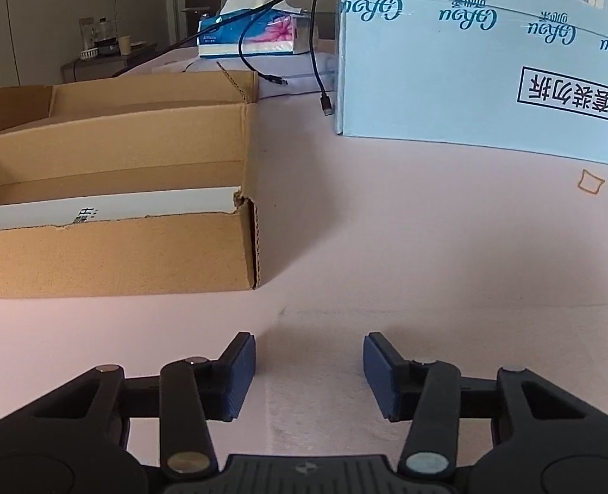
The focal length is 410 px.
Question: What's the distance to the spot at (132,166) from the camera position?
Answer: That's 32.0 centimetres.

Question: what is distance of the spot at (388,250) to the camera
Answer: I'd say 23.0 centimetres.

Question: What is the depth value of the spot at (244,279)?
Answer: Estimated at 19.7 centimetres.

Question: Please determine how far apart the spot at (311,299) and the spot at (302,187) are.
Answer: Just about 11.5 centimetres.

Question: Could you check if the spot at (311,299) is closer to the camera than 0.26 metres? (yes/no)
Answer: yes

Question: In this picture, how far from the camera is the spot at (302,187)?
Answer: Maybe 29.1 centimetres.

